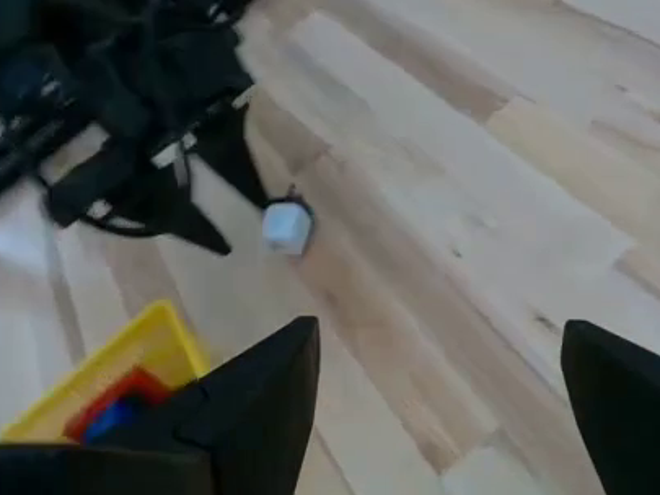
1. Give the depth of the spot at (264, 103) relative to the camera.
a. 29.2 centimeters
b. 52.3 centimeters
b. 52.3 centimeters
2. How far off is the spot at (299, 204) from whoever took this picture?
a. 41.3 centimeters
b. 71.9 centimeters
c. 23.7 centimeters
a. 41.3 centimeters
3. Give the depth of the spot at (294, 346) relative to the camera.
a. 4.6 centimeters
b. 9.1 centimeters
b. 9.1 centimeters
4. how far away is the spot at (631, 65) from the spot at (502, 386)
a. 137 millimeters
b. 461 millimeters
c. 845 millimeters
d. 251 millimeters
d. 251 millimeters
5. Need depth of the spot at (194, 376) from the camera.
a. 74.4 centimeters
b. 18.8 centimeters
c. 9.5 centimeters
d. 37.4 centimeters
d. 37.4 centimeters
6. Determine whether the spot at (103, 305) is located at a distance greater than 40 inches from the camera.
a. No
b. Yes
a. No
